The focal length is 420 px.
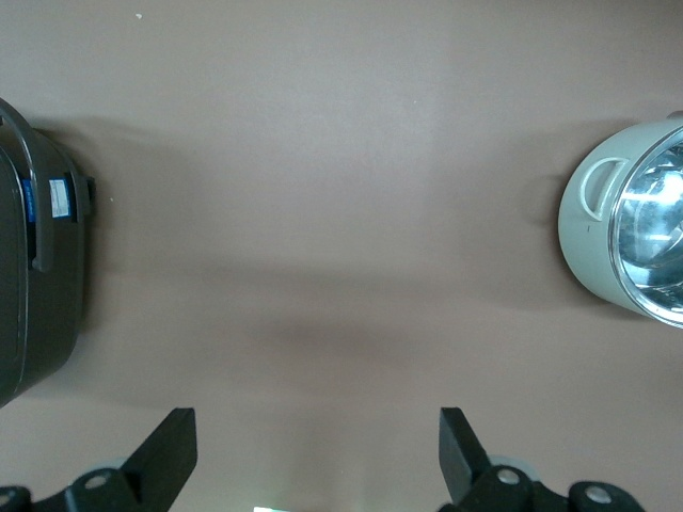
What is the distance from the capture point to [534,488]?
0.325ft

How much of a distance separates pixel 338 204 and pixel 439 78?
0.21 metres

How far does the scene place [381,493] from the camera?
2.171ft

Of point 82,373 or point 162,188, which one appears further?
point 82,373

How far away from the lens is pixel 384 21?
535mm

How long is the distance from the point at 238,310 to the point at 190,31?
0.39 metres

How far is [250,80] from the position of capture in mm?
549

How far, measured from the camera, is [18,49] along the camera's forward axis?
1.786 feet

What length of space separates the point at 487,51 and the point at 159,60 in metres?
0.43

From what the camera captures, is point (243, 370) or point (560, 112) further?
point (243, 370)

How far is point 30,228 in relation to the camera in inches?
17.60

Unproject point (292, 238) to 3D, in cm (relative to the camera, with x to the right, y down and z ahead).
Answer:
(-7.4, -3.2, 58.8)

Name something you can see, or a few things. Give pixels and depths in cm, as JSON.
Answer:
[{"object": "cooker", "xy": [37, 257], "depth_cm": 45.3}]

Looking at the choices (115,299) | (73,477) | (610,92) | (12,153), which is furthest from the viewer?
(73,477)

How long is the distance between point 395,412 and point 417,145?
15.66 inches

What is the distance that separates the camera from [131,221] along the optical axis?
0.59m

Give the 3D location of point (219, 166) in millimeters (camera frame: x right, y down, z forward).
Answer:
(-174, -130, 571)

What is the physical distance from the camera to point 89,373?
0.63 metres
